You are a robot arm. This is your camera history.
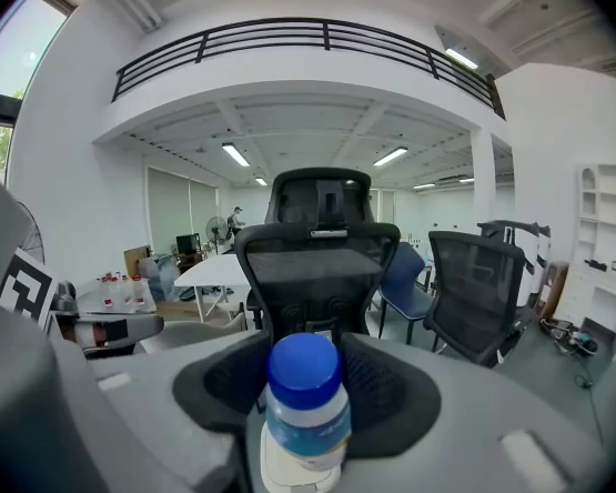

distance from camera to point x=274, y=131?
Looks like 2.67 m.

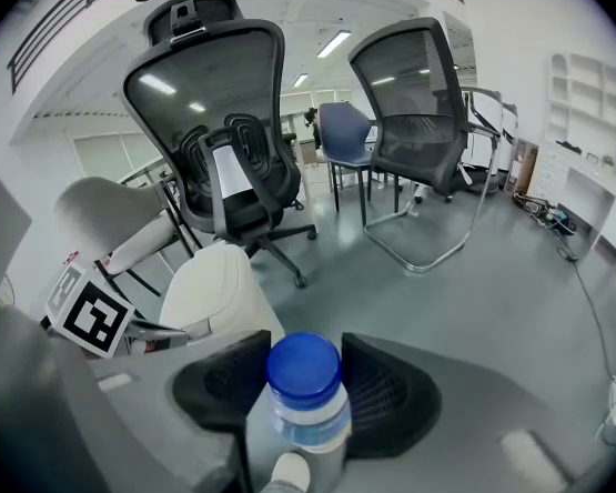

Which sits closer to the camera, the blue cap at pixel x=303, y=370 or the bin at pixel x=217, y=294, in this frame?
The blue cap is closest.

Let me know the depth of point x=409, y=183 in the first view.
It's about 4.48 m away.

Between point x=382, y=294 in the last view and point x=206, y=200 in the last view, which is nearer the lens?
I'd say point x=206, y=200 in the last view.

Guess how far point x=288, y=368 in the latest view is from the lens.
Estimated at 0.08 m.

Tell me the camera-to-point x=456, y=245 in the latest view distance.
It's 0.80 m away.

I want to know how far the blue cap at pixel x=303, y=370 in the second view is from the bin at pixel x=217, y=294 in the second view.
0.28 m or so.

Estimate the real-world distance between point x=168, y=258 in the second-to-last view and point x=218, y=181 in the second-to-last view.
3.36 m or so.

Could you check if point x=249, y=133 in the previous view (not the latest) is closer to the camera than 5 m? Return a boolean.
true

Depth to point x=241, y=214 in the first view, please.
Its depth is about 4.78 m.

